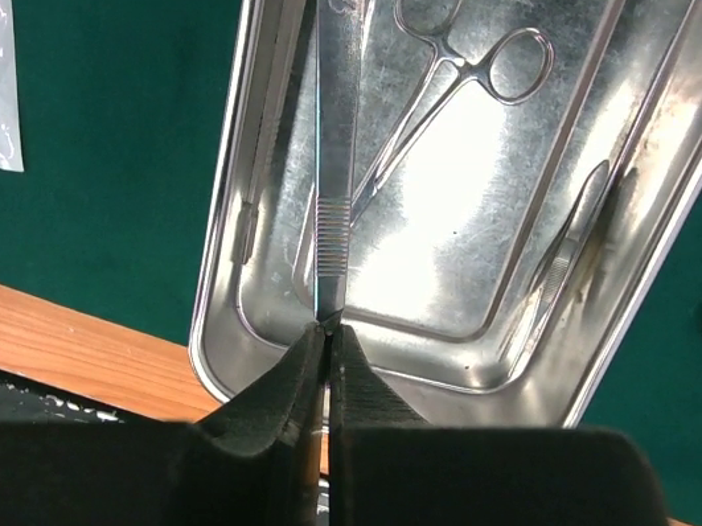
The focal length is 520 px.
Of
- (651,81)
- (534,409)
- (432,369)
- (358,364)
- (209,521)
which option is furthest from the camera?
(432,369)

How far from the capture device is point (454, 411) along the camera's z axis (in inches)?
9.42

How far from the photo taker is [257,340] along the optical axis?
0.243m

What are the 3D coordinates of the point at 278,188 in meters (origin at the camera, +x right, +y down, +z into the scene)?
(-0.031, -0.032, 0.220)

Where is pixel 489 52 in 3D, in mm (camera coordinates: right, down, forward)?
(53, -80, 197)

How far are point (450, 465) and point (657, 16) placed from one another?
0.217m

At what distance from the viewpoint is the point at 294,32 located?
0.196 m

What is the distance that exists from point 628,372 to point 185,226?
0.217 meters

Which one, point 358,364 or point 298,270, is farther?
point 298,270

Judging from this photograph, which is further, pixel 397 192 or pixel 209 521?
pixel 397 192

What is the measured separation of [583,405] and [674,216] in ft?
0.266

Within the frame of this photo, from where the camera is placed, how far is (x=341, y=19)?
4.56 inches

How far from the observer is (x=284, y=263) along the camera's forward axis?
232 millimetres

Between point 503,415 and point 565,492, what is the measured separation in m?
0.214

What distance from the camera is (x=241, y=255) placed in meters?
0.230

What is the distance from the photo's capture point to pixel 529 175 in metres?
0.213

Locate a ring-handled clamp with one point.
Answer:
(466, 73)

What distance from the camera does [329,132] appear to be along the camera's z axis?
125 mm
